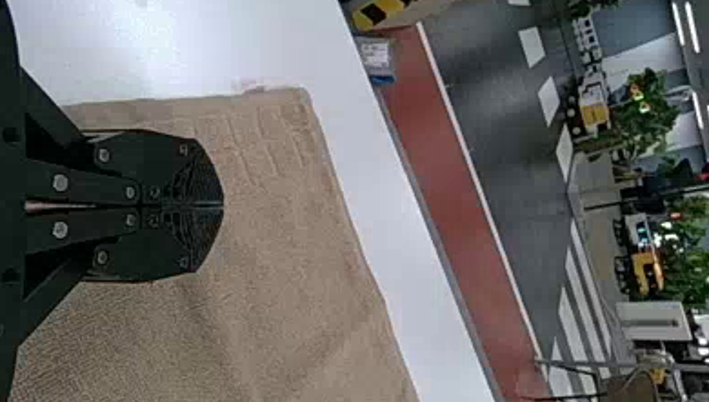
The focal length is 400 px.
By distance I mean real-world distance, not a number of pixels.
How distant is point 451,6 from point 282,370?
12.649 ft

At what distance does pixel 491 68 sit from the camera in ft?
13.717

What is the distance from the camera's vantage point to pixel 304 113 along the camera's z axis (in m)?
0.351

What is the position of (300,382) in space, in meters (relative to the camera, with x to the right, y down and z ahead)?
(-0.039, 0.132, 0.284)

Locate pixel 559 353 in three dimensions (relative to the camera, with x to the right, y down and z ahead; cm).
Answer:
(202.7, 151.5, 385.0)

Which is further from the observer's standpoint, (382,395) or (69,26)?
(382,395)

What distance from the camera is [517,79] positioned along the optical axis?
505.4cm

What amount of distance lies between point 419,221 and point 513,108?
455.5 cm

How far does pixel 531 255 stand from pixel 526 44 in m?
3.877

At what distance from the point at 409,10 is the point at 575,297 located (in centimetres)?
436.6

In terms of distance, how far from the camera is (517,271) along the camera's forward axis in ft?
11.031

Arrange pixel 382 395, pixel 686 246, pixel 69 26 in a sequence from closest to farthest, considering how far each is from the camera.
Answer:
pixel 69 26 → pixel 382 395 → pixel 686 246

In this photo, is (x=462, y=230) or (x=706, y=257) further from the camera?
(x=706, y=257)

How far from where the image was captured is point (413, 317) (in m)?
0.433

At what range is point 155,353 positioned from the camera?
0.702ft

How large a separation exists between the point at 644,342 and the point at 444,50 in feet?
21.796

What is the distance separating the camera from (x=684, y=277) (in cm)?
854.0

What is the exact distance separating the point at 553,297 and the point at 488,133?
1.966 meters

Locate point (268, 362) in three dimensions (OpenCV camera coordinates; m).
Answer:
(-0.059, 0.111, 0.266)

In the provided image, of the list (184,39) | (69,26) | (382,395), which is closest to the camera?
(69,26)

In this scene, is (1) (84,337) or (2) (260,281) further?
(2) (260,281)

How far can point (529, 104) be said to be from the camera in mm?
5341

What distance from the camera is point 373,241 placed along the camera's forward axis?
0.406 metres
